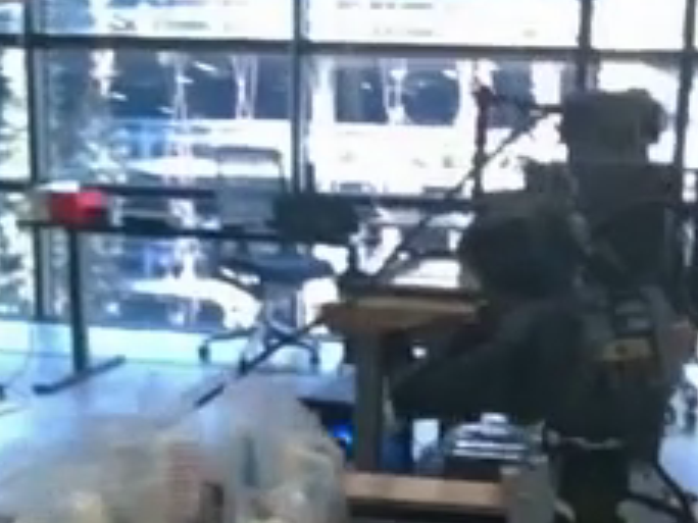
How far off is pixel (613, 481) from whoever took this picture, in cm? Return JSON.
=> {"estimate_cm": 71.2}
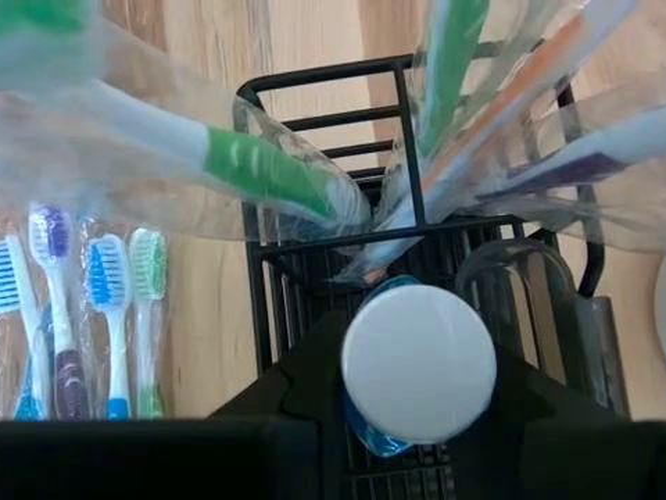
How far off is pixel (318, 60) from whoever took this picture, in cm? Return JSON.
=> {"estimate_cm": 21.7}
